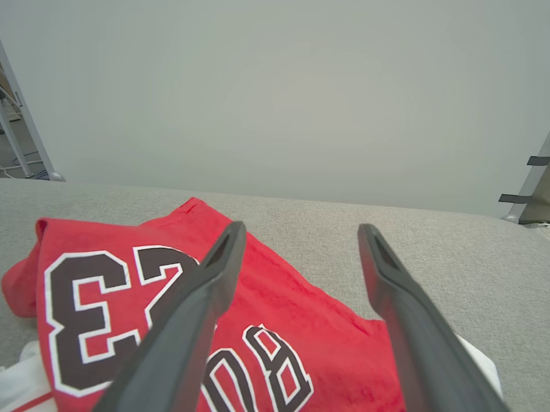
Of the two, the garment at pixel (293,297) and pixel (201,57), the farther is pixel (201,57).
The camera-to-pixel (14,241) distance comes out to 33.1 centimetres.
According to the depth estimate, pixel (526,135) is 52.0 centimetres from the camera.
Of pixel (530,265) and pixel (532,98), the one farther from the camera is pixel (532,98).
